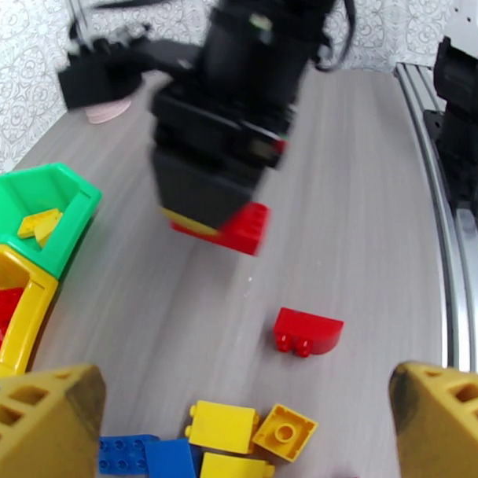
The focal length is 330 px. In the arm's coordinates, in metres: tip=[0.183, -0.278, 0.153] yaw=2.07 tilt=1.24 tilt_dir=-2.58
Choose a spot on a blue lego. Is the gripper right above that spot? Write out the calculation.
Blue lego: pixel (170, 458)
Spot straight below the gripper: (274, 433)
Gap right in the image: about -0.066 m
Gap up in the image: about -0.020 m
Image right, in the arm's axes = (cos(yaw), sin(yaw)) = (cos(2.07), sin(2.07)) = (-0.479, 0.878)
Image up, in the arm's axes = (-sin(yaw), cos(yaw)) = (-0.878, -0.479)
Move = gap right * image right + gap up * image up = -0.066 * (-0.479, 0.878) + (-0.020) * (-0.878, -0.479) = (0.049, -0.048) m
New position = tip + move = (0.183, -0.278) + (0.049, -0.048) = (0.232, -0.326) m
Length of the move = sqrt(0.049^2 + (-0.048)^2) = 0.069 m
Lined up (within 0.02 m)? 0.069 >= 0.02, so no
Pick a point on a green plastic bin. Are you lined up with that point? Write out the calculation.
Green plastic bin: pixel (18, 195)
Spot straight below the gripper: (274, 433)
Gap right in the image: about -0.328 m
Gap up in the image: about 0.263 m
Image right, in the arm's axes = (cos(yaw), sin(yaw)) = (cos(2.07), sin(2.07)) = (-0.479, 0.878)
Image up, in the arm's axes = (-sin(yaw), cos(yaw)) = (-0.878, -0.479)
Move = gap right * image right + gap up * image up = -0.328 * (-0.479, 0.878) + 0.263 * (-0.878, -0.479) = (-0.074, -0.414) m
New position = tip + move = (0.183, -0.278) + (-0.074, -0.414) = (0.109, -0.692) m
Length of the move = sqrt((-0.074)^2 + (-0.414)^2) = 0.421 m
Lined up (within 0.02 m)? 0.421 >= 0.02, so no
